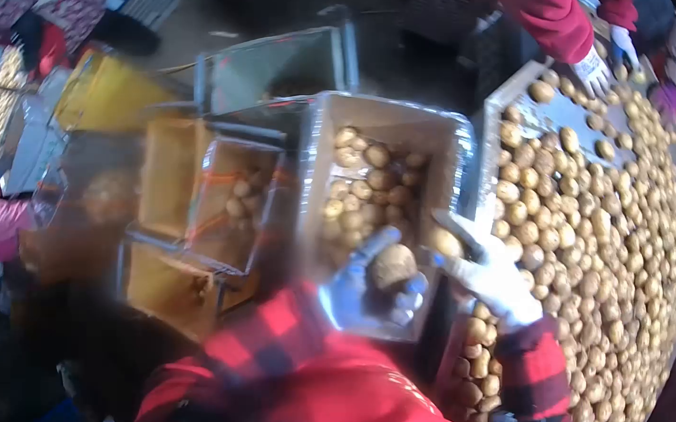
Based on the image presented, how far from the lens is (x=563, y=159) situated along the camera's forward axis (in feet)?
1.432

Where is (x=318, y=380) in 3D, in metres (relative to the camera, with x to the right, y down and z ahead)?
(-0.021, 0.200, 0.305)

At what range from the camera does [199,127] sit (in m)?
0.574

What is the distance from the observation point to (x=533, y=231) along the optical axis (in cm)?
44.3

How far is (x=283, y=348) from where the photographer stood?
1.033 feet

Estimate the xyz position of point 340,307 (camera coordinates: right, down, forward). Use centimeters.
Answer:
(0.4, 11.6, 34.2)

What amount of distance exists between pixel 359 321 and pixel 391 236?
114 millimetres

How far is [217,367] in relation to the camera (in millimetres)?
284

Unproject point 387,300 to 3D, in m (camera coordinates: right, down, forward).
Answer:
(0.054, 0.095, 0.303)

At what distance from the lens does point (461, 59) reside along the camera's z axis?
103.3cm

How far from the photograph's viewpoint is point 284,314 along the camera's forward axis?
0.328 meters

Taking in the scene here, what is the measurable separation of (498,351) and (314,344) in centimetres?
23.3

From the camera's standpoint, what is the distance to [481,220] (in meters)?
0.442

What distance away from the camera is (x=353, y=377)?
315mm
